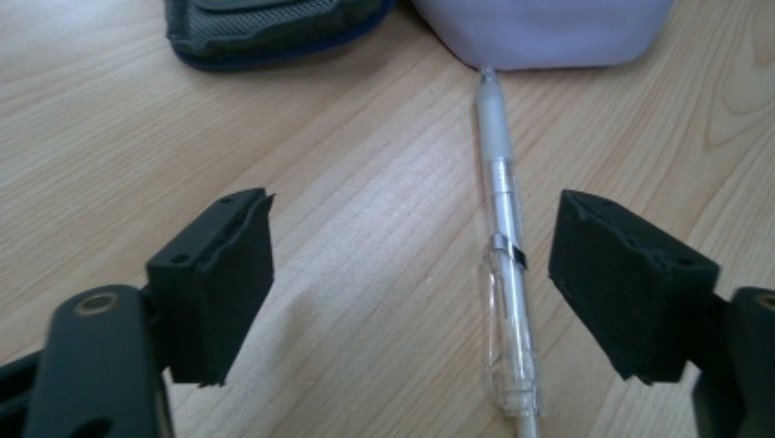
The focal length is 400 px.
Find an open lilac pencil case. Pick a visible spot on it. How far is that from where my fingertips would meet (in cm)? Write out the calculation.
Where the fingertips would meet: pixel (422, 226), depth: about 11.2 cm
Open lilac pencil case: pixel (549, 31), depth: about 16.5 cm
Forward = object depth - fingertip depth = 16.5 - 11.2 = 5.3 cm
Right of the fingertips: about 5.8 cm
Down from the fingertips: about -8.1 cm
Total distance = sqrt(forward^2 + right^2 + down^2) = sqrt(5.3^2 + 5.8^2 + (-8.1)^2) = 11.3 cm
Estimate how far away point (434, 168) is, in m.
0.16
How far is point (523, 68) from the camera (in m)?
0.18
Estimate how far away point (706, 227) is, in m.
0.15
